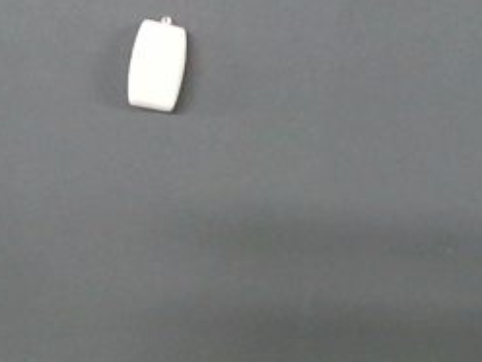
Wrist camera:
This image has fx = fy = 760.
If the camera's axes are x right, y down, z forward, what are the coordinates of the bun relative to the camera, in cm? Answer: (-4.1, -8.5, 53.5)
